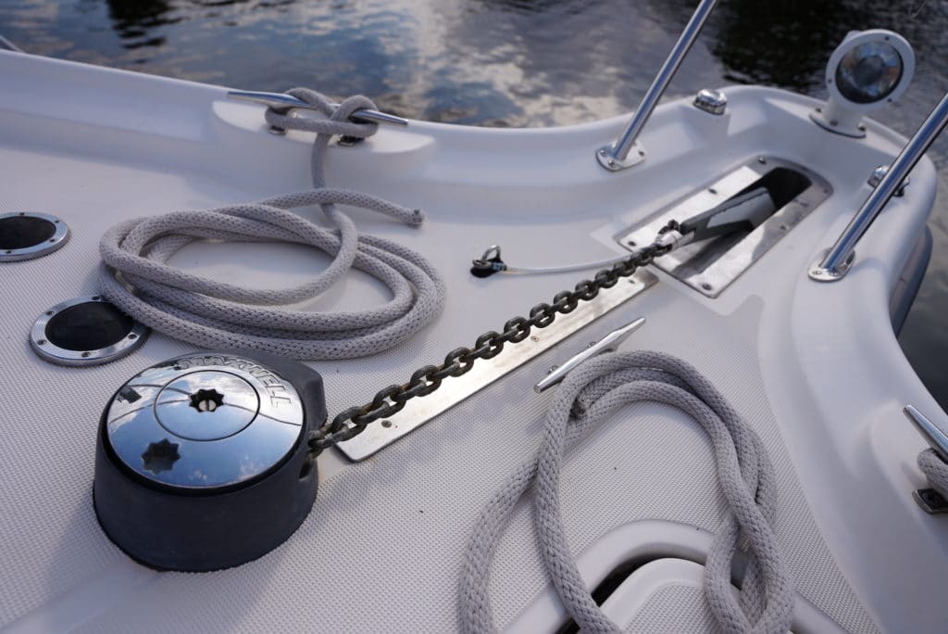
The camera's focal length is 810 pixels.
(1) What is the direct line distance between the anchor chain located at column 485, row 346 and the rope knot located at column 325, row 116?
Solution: 45.3 centimeters
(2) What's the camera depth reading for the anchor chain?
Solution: 75.2 centimeters
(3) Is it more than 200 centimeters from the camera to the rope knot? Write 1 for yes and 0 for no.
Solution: 0
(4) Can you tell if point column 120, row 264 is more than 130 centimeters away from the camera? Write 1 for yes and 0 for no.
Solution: 0
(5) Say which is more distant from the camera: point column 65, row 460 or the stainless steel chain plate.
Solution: the stainless steel chain plate
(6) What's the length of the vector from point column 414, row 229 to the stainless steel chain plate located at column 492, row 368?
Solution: 27.1 centimeters
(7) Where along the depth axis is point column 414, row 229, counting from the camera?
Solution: 100.8 centimeters
